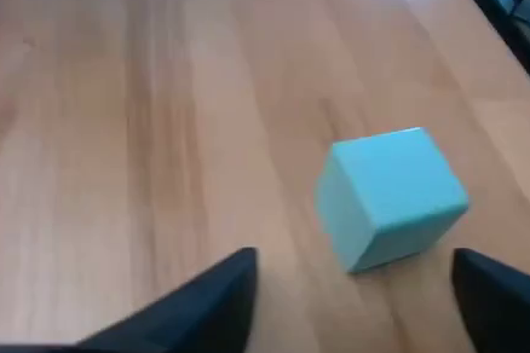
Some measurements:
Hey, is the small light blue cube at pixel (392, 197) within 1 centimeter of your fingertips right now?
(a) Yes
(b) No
b
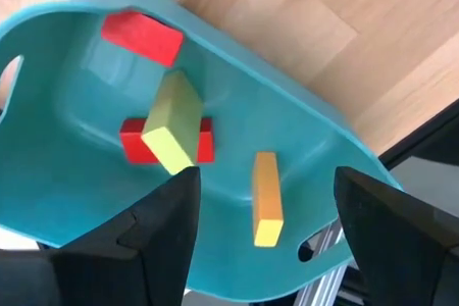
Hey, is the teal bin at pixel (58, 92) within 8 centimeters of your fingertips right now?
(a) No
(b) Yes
a
